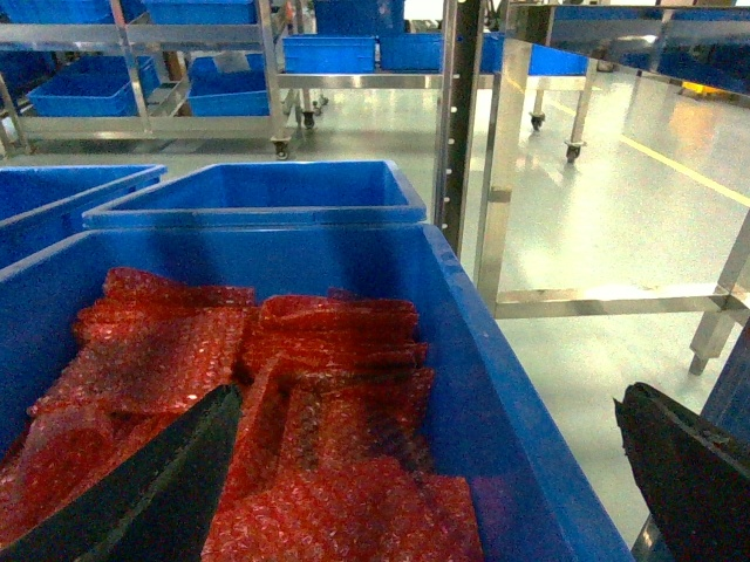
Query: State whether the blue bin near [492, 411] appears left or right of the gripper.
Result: Should be right.
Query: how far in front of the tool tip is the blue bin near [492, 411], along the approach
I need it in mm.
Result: Looks like 79 millimeters.
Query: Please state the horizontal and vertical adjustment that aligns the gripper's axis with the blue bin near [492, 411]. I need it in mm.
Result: Move the gripper 38 millimeters to the right and 82 millimeters down.
